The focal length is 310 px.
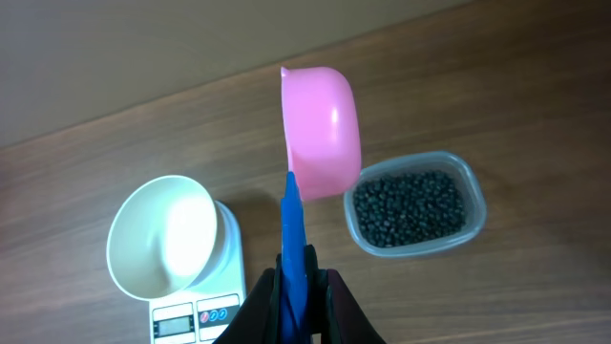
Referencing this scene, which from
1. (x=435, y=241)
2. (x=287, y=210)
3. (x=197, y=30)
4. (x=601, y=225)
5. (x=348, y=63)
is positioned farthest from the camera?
(x=348, y=63)

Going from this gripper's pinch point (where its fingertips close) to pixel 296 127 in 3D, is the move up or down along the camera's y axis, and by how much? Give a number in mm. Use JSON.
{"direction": "up", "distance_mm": 54}

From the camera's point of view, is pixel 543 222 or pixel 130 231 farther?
pixel 130 231

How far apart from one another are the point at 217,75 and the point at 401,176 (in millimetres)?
416

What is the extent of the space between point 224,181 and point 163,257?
15.4cm

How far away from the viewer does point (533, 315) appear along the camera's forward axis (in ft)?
1.208

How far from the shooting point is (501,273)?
39.1 cm

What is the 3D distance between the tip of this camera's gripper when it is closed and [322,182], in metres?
0.060

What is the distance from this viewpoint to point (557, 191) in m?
0.410

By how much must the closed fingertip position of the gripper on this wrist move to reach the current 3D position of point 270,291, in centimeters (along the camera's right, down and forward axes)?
(-0.8, -0.5, -1.8)

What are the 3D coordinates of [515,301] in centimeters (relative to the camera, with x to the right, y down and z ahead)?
(26.2, 16.0, 37.7)

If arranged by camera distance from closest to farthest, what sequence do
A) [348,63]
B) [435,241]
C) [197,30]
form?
[435,241] → [197,30] → [348,63]

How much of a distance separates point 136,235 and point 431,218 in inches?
16.43

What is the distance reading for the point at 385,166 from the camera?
40.4cm

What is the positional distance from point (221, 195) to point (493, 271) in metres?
0.417

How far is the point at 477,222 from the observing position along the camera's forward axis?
35.5 centimetres

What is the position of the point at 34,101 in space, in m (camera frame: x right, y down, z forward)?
(-0.529, -0.138, 0.606)

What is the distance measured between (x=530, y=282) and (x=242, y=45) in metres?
0.565

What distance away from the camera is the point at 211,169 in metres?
0.553

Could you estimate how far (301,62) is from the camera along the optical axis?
593 mm

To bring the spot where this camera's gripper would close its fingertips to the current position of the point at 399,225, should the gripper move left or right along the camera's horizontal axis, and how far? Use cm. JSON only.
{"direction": "right", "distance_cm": 12.2}

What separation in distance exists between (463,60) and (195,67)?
0.481 meters

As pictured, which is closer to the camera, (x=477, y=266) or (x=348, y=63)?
(x=477, y=266)

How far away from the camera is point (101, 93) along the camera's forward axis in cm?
61.3

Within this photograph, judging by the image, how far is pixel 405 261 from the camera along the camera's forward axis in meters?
0.424

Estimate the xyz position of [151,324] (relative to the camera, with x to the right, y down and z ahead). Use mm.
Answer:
(-224, 227, 455)

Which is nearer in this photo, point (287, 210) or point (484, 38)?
point (287, 210)
